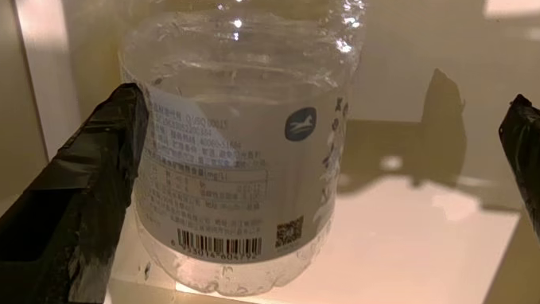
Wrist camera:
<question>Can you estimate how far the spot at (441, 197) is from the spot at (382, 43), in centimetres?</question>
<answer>7.6 centimeters.</answer>
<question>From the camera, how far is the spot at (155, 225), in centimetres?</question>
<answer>15.9 centimeters.</answer>
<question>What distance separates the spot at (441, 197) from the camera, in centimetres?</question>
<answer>21.6 centimeters.</answer>
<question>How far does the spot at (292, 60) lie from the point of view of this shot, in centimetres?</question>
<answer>13.8 centimeters.</answer>
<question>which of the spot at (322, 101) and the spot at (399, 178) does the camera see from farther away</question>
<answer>The spot at (399, 178).</answer>
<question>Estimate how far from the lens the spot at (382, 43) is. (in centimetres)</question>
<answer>17.9 centimeters.</answer>
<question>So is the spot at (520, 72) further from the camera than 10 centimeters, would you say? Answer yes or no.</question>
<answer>Yes.</answer>
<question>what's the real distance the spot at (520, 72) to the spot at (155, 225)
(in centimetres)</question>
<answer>13.4 centimeters.</answer>
